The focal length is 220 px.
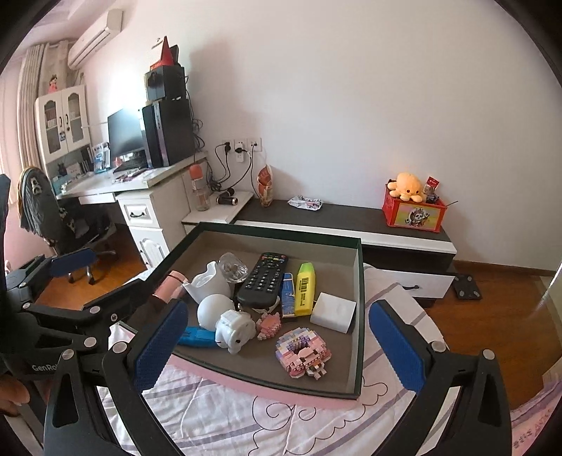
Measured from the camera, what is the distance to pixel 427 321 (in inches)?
9.24

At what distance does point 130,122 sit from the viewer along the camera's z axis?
107.0cm

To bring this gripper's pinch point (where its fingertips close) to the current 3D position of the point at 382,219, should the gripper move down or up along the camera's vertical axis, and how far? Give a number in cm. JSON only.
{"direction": "up", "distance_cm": 15.1}

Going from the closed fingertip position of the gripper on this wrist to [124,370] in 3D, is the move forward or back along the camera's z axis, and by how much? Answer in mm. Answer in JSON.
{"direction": "back", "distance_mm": 78}

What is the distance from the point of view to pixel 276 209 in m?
1.209

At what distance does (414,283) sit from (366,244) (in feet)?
1.245

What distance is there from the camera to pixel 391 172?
3.485ft

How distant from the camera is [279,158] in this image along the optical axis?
1191mm

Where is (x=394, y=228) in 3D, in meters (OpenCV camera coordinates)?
(0.603, -0.060, 0.999)

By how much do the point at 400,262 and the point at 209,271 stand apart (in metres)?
0.980

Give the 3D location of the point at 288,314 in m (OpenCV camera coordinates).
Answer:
(0.014, 0.091, 0.255)

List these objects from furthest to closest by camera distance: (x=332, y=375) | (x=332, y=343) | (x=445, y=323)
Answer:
(x=445, y=323) > (x=332, y=343) > (x=332, y=375)

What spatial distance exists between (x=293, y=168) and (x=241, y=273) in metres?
1.032

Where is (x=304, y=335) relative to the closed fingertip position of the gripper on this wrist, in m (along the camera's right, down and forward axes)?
(0.029, 0.068, 0.092)

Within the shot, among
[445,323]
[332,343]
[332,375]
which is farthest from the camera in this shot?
[445,323]

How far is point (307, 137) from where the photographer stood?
1.082 meters

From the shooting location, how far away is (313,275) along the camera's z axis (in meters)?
0.301

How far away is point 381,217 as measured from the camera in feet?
3.619

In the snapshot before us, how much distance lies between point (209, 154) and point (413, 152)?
1230mm

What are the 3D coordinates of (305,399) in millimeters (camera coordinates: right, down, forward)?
(27, 150, 163)

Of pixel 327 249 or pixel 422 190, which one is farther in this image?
pixel 422 190

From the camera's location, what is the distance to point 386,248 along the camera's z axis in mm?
909

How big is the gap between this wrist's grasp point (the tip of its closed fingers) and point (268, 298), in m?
0.112

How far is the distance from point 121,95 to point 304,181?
166.2 centimetres

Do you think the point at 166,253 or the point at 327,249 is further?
the point at 166,253

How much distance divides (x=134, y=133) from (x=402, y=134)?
166.6 cm

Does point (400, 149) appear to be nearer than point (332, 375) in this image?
No
